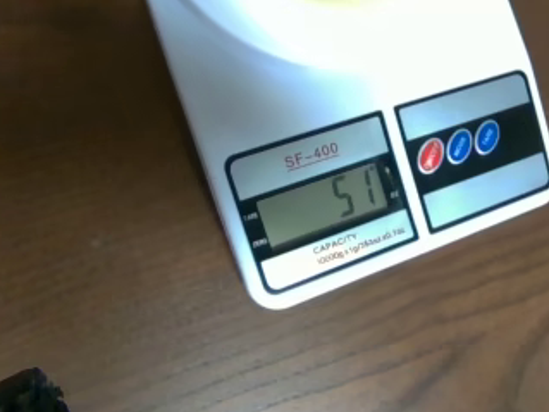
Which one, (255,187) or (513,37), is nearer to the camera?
(255,187)

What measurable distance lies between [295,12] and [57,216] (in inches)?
4.58

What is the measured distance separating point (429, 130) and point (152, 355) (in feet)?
0.47

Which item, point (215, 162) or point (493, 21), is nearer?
point (215, 162)

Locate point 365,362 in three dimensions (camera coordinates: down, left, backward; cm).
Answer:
(6.7, -3.9, -23.4)

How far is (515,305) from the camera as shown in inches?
9.83

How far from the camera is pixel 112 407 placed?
0.21 meters

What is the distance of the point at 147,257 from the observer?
0.22 meters

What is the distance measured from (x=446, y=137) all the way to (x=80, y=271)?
155 mm

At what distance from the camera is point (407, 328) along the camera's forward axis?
0.24 meters

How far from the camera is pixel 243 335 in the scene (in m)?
0.23

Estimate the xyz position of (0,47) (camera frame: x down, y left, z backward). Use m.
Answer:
(-0.060, 0.102, -0.224)

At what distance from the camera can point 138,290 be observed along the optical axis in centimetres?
22.2

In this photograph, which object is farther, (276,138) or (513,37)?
(513,37)

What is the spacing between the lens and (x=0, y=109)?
221mm

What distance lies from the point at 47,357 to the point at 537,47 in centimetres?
25.9

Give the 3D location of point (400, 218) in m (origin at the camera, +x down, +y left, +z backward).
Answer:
(0.005, -0.052, -0.227)

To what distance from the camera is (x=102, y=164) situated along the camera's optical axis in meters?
0.23

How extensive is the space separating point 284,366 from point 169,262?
0.06m

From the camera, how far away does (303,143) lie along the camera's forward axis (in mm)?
218

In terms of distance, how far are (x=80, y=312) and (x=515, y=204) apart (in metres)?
0.18
